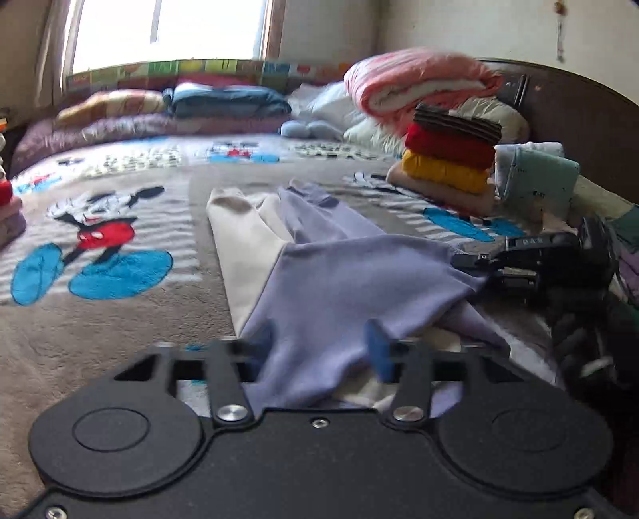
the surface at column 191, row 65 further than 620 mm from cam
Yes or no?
Yes.
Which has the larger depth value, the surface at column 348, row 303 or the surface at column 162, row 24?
The surface at column 162, row 24.
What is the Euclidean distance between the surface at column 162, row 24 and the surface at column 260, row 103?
About 953 mm.
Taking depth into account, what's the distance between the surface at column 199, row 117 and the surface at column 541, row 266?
About 1306 mm.
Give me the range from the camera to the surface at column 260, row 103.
About 1226 mm.
